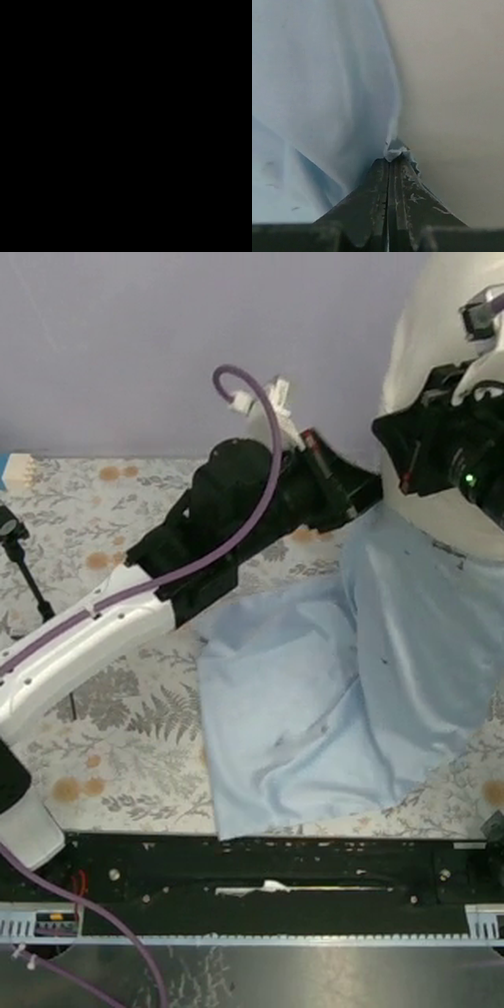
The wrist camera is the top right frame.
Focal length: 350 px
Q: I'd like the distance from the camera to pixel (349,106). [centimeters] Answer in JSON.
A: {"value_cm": 16.3}
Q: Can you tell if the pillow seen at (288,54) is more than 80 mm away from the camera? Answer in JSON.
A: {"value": true}
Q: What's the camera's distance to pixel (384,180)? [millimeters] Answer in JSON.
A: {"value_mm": 111}
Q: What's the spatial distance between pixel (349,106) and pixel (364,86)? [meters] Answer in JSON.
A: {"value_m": 0.012}
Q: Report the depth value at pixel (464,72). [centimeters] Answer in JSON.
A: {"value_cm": 15.4}
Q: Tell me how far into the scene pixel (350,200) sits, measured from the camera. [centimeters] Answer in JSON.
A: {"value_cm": 9.5}
